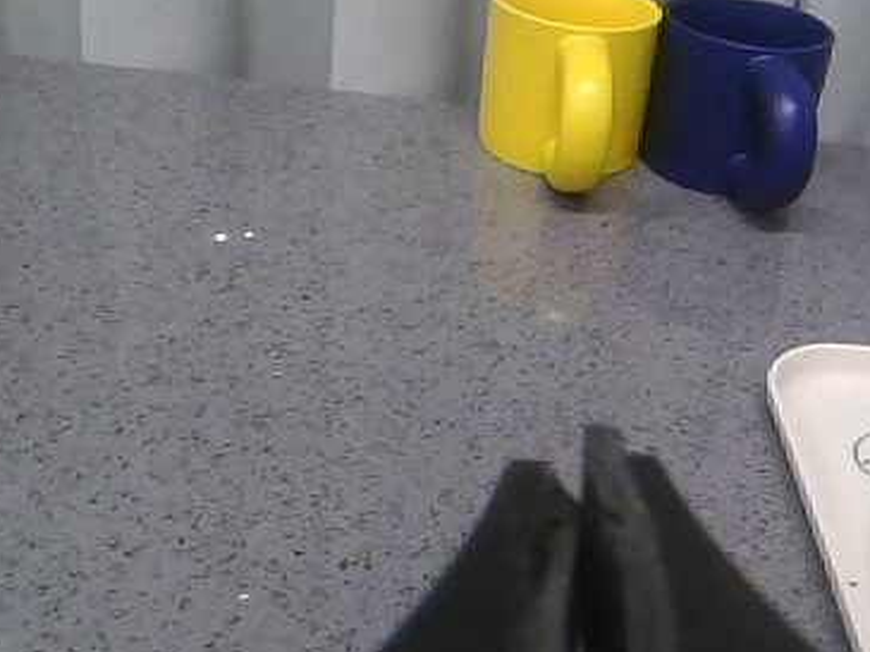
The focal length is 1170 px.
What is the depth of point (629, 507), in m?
0.10
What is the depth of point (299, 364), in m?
0.43
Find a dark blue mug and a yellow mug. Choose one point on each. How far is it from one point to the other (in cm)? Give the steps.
Dark blue mug: at (730, 125), depth ≈ 58.2 cm
Yellow mug: at (570, 37), depth ≈ 56.0 cm
Difference in the image plane ≈ 8.9 cm
Depth difference = 58.2 - 56.0 = 2.2 cm
Total distance = sqrt(difference in the image plane^2 + depth difference^2) = sqrt(8.9^2 + 2.2^2) = 9.2 cm
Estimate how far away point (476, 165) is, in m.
0.60
